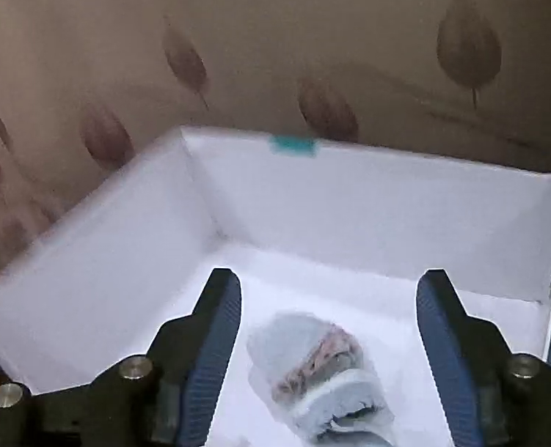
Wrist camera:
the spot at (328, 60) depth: 375mm.
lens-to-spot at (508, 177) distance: 229mm.
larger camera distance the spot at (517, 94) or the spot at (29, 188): The spot at (29, 188).
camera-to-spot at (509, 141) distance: 355mm.
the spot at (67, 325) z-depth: 294mm.
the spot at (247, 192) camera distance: 362mm.
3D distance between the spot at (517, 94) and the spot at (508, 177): 129mm.
